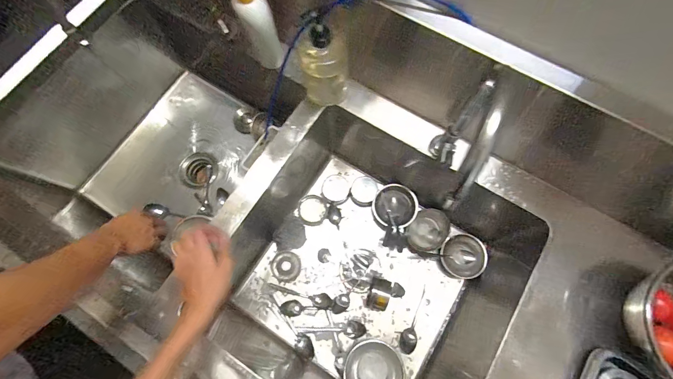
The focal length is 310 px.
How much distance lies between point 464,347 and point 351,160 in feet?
1.86

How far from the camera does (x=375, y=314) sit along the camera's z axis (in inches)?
31.73

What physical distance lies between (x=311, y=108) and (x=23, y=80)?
27.23 inches

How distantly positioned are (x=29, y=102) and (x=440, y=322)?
115.7 cm

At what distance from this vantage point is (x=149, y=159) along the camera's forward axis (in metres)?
1.03

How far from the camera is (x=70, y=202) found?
920 millimetres

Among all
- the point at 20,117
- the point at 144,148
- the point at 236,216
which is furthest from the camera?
the point at 144,148

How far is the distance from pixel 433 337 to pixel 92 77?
1.16 m

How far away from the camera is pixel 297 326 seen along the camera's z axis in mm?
800

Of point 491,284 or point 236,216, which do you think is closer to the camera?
point 236,216

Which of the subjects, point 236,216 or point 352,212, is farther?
point 352,212

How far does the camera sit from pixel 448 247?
2.741ft

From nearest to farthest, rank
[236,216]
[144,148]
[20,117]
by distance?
[236,216] → [20,117] → [144,148]

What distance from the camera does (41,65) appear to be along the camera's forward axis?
29.50 inches

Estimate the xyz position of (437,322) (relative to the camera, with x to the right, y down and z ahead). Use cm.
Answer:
(25.7, 33.6, 79.5)

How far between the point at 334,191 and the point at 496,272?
1.520ft

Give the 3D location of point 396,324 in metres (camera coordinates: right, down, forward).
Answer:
(0.154, 0.346, 0.799)

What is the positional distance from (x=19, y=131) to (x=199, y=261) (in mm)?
699

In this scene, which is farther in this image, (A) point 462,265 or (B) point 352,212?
(B) point 352,212

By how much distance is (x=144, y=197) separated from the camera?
3.422 feet

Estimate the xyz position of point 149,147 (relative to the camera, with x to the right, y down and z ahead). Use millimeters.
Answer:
(-607, -135, 1017)

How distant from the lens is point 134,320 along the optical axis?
1.830ft

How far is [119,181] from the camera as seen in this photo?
0.99 metres
